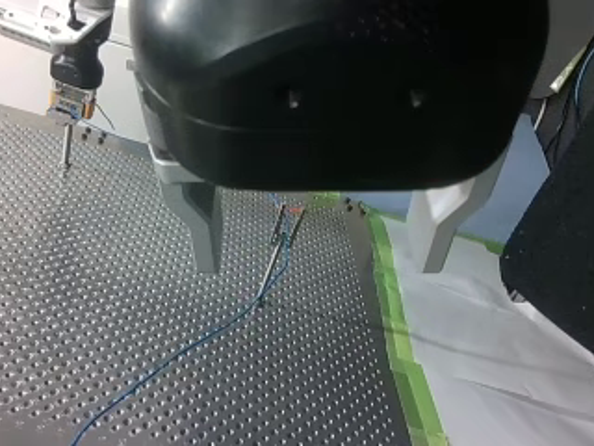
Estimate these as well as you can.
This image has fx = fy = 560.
**How far from the camera would you say pixel (322, 281) is? Give it in mm.**
approximately 905 mm

**Estimate how far from the lens pixel (535, 316) is. Give it in mm.**
approximately 1058 mm

**Any idea how far pixel (322, 281) is from pixel (535, 316)? Give it in mm.**
approximately 434 mm

**Need depth of pixel (143, 288) from the camera. Give it in mm.**
approximately 753 mm

**What is the true 3D distance from pixel (463, 398) to pixel (388, 357)? Give it in mm.**
approximately 113 mm

**distance from camera to pixel (463, 398)? Give it in mm.**
approximately 786 mm

**Which is at less depth: pixel (253, 233) or pixel (388, 357)?**
pixel (388, 357)

